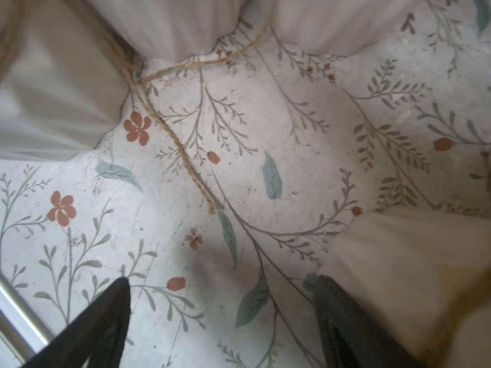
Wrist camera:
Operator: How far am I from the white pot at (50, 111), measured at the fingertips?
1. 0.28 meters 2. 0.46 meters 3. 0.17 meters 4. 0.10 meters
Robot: 4
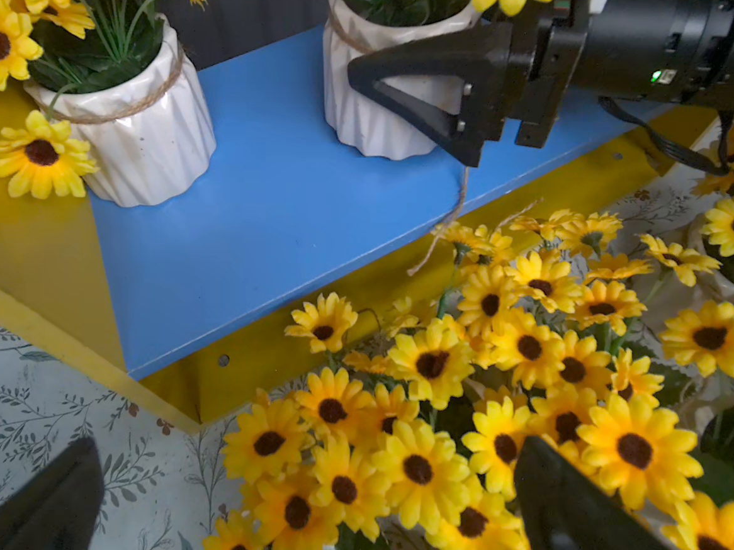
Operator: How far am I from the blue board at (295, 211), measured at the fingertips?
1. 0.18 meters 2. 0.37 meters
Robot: 1
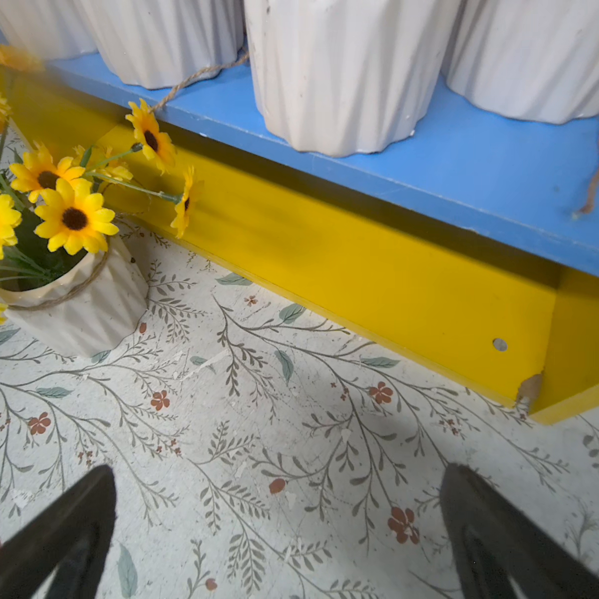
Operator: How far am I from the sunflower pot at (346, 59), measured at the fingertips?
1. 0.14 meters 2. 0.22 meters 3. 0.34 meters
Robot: 1
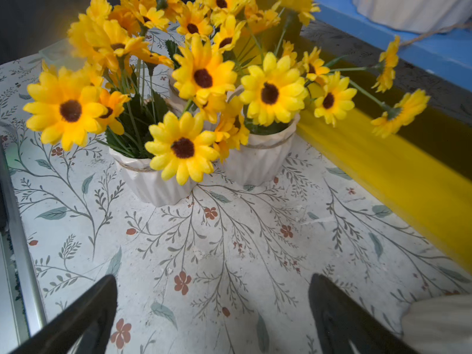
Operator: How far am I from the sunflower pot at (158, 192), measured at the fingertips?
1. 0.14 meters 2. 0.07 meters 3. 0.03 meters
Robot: 1
